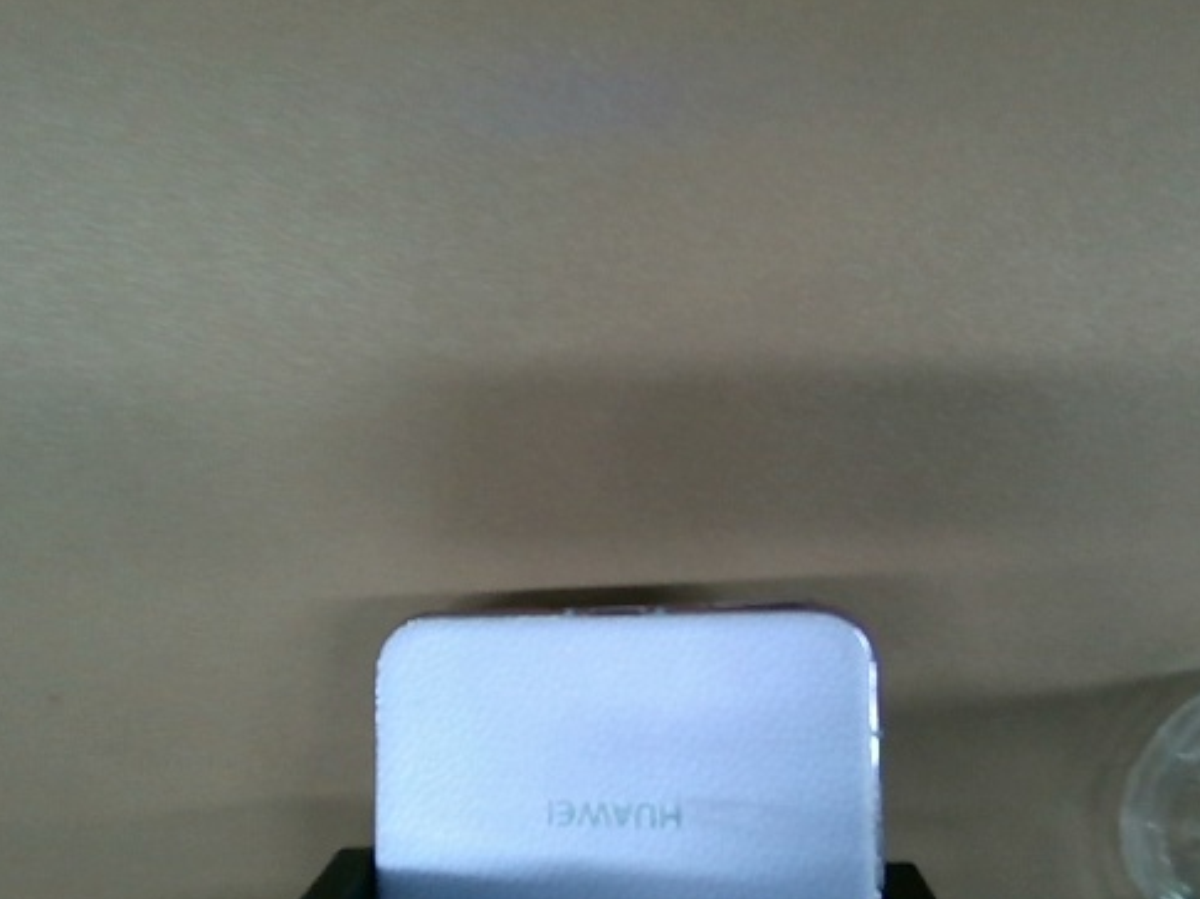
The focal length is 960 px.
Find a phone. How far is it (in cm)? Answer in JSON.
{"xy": [633, 808], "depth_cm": 13.7}
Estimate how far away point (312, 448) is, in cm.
15.6
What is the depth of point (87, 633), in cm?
15.7
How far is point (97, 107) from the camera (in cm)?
14.3
